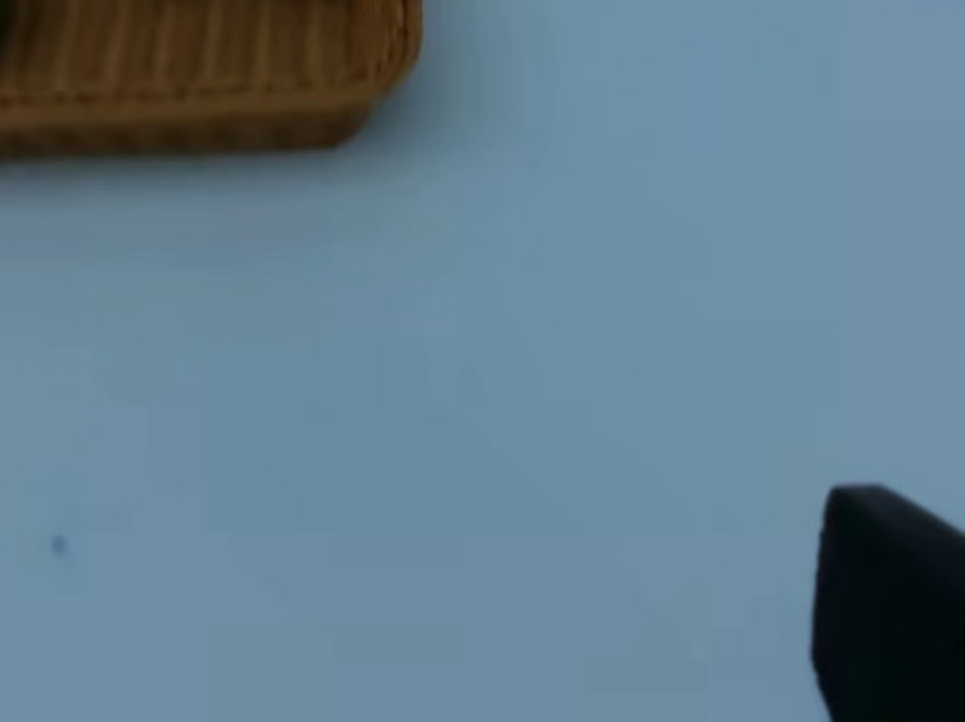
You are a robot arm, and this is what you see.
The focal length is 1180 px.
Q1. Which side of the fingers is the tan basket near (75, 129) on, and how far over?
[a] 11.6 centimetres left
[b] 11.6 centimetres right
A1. a

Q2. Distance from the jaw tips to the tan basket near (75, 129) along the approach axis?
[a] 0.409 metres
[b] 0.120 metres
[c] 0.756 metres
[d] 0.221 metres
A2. a

